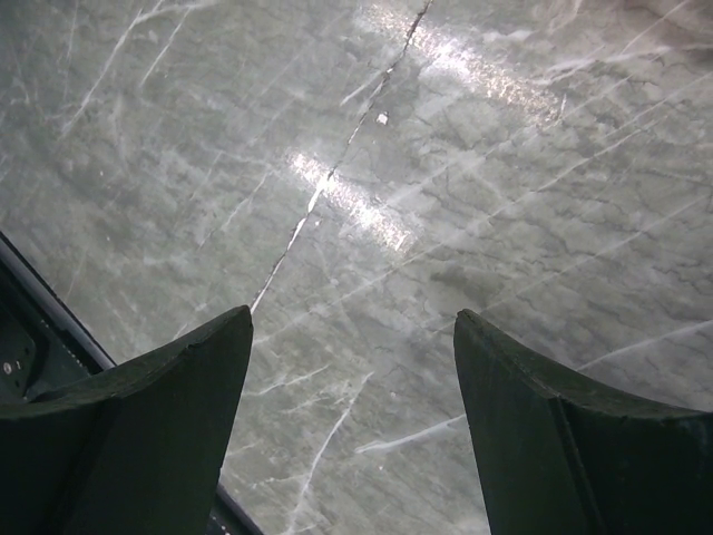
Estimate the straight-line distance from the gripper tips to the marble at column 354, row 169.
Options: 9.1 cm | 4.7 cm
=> 9.1 cm
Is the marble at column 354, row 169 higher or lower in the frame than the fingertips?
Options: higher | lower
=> higher
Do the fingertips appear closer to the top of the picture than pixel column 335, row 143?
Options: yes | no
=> no
